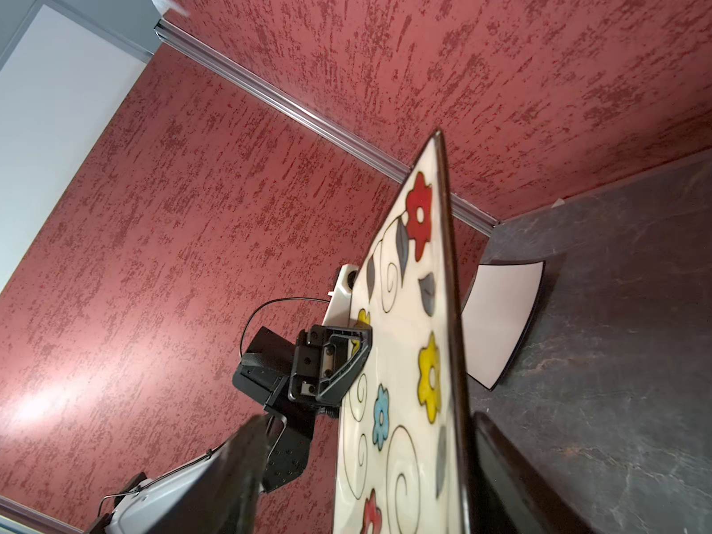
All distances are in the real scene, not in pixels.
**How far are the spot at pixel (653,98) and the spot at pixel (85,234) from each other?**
Roughly 102.1 centimetres in a straight line.

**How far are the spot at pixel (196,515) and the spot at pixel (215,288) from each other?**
Roughly 72.0 centimetres in a straight line.

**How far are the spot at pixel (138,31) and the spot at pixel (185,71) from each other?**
Roughly 13.6 centimetres in a straight line.

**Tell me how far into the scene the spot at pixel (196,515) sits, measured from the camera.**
Close to 6.2 centimetres.

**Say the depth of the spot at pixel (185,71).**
Approximately 73.4 centimetres.

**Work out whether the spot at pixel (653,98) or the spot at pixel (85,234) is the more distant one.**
the spot at pixel (85,234)

